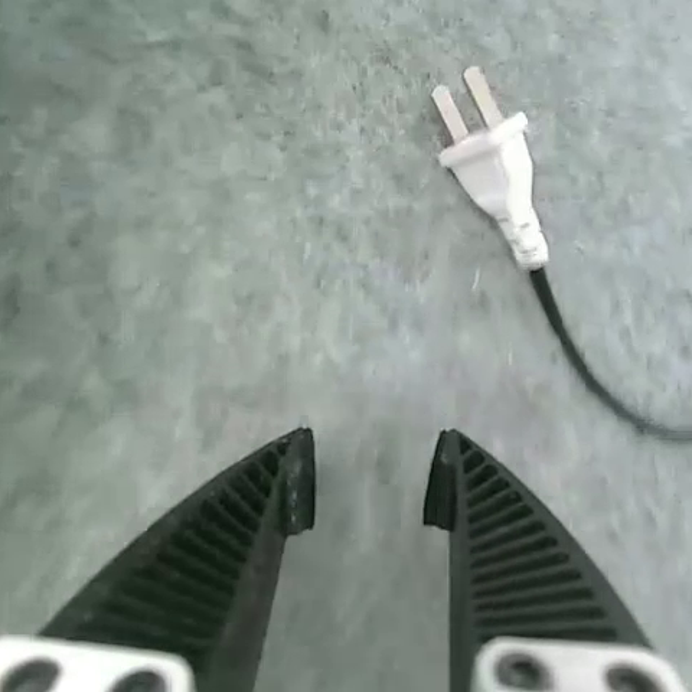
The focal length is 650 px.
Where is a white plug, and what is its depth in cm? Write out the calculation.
Location: (490, 162)
Opposite edges: (456, 175), (531, 163)
Size in pixels = √((531 - 456)² + (175 - 163)²) = 76 px
True size ≈ 2.0 cm
Distance = focal length × true size / size in pixels = 650 × 2.0 / 76 = 17.1 cm
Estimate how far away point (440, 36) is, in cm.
19.0
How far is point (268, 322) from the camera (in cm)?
15.6
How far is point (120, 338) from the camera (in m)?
0.14
